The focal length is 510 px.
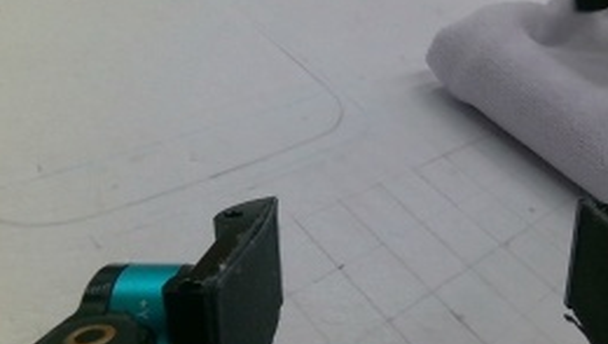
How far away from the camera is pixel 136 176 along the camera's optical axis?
184 millimetres

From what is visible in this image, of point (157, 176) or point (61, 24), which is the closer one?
point (157, 176)

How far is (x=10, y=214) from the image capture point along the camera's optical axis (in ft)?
0.539

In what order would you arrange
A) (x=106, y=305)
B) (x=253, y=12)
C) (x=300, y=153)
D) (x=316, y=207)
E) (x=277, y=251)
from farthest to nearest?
(x=253, y=12)
(x=300, y=153)
(x=316, y=207)
(x=277, y=251)
(x=106, y=305)

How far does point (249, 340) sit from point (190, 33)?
0.213m

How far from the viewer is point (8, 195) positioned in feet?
0.558

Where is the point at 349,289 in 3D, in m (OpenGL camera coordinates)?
(0.014, -0.037, -0.156)

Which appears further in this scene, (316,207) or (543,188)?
(543,188)

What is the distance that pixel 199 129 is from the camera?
0.208m

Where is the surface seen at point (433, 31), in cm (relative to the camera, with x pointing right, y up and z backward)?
(8.1, 8.7, -31.4)

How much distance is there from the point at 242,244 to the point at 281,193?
105 mm

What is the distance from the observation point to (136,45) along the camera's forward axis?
24.9 centimetres

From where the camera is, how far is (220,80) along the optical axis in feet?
0.779

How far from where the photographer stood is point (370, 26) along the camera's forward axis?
30.5 cm

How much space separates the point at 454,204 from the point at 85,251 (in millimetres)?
128

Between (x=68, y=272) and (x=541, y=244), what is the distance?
0.520 ft

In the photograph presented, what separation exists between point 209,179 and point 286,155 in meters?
0.032

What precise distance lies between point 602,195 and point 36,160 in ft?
0.699

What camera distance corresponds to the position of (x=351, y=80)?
0.253 meters

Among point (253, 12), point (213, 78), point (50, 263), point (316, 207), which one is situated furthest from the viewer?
point (253, 12)

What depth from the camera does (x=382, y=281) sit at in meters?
0.160

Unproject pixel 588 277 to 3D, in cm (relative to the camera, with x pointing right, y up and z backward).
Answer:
(5.4, -2.0, -8.9)

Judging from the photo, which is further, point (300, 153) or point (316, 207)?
point (300, 153)
